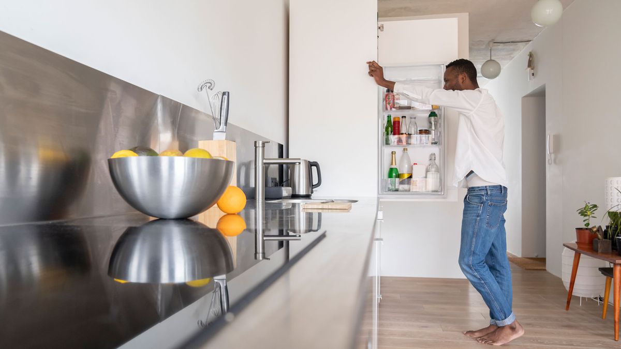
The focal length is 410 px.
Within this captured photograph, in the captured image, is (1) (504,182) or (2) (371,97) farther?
(2) (371,97)

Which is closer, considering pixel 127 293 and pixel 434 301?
pixel 127 293

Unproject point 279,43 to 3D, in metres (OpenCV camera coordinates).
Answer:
(-0.21, -0.90, 2.77)

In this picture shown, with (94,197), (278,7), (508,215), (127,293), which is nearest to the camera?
(127,293)

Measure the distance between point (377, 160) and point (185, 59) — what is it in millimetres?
1666

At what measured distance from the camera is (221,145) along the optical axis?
49.4 inches

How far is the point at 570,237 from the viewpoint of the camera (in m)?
3.79

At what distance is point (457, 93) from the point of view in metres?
2.40

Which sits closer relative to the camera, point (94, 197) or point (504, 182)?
point (94, 197)

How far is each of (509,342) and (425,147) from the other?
1.56 m

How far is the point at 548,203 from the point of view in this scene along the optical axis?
4332 mm

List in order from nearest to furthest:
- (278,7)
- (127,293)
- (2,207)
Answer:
(127,293), (2,207), (278,7)

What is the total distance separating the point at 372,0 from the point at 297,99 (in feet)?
2.79

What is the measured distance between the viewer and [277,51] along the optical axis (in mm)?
2715

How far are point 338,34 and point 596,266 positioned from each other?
2.53 metres

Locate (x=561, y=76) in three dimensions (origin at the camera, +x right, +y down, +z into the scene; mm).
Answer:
(2423, -950, 3920)

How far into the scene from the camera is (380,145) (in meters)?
3.29

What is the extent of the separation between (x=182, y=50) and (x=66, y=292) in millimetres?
1215

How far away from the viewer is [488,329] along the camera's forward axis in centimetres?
234

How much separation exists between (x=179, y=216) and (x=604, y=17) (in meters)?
3.71

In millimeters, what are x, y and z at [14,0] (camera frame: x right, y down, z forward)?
(-535, -314, 733)

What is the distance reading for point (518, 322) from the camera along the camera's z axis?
2531 millimetres

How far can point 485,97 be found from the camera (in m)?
2.35
